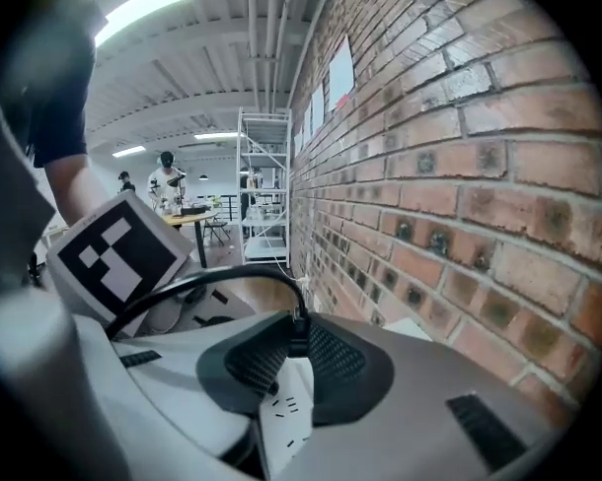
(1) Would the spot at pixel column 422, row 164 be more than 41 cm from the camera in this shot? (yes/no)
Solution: no
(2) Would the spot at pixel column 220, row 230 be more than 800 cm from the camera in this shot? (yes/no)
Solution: no
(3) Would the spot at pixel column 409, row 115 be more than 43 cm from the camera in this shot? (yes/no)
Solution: no
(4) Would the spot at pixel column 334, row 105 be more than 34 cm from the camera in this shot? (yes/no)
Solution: yes
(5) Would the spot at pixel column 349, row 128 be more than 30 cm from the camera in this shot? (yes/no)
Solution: yes
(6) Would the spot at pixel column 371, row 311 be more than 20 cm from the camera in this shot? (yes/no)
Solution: yes
